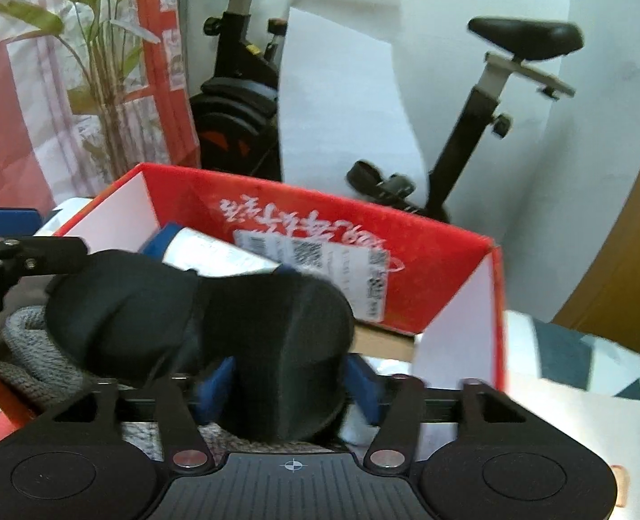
> Between point (x=318, y=47) and point (x=419, y=54), how far is it in mm?
312
> If I'm looking through this camera, how far away is point (x=318, y=47) in mm?
669
> For this image, determine the depth of point (x=542, y=253). (in mm)
688
> depth from camera for point (x=38, y=338)
(in mm)
145
> What distance separates point (x=259, y=162) from the camera in mm?
832
> What depth would a depth sensor at the camera report for point (x=419, y=54) in mm?
780
> I want the one farther from the camera, point (x=94, y=104) or point (x=221, y=371).
point (x=94, y=104)
